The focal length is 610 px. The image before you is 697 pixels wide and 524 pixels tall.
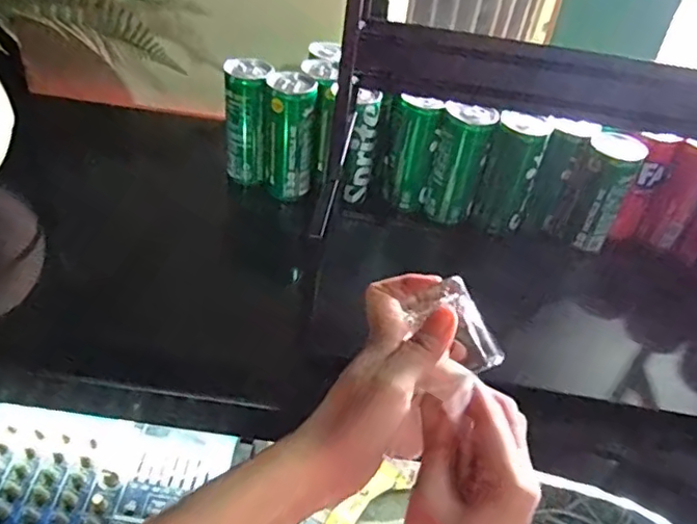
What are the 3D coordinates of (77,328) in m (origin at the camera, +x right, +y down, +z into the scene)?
(-0.344, 0.083, 0.772)

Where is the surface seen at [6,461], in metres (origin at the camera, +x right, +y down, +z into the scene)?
(-0.301, 0.175, 0.538)

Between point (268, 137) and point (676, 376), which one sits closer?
point (676, 376)

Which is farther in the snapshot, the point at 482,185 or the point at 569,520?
the point at 569,520

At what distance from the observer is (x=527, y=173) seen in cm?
63.7

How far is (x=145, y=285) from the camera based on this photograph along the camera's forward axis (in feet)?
2.684

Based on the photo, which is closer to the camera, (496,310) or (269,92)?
(269,92)

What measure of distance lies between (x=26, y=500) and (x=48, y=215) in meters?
0.341

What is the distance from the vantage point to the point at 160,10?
0.811 metres

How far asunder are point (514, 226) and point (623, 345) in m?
0.179

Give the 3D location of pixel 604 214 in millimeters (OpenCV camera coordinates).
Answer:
(265, -49, 630)

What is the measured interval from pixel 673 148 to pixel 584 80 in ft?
0.548

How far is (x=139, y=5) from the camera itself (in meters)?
0.797

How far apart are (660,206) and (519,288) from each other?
17.7 centimetres

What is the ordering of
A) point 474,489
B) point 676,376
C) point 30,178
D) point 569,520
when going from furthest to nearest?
point 569,520 > point 30,178 > point 676,376 > point 474,489

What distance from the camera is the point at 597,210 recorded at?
0.626 meters

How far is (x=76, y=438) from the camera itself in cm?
55.2

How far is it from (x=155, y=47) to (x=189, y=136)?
14.3 cm

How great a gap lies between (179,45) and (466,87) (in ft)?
1.556

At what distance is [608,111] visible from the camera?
1.844ft

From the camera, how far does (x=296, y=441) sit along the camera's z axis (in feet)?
1.062

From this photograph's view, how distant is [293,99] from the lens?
630 mm

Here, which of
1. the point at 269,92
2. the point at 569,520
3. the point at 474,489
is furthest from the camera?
the point at 569,520
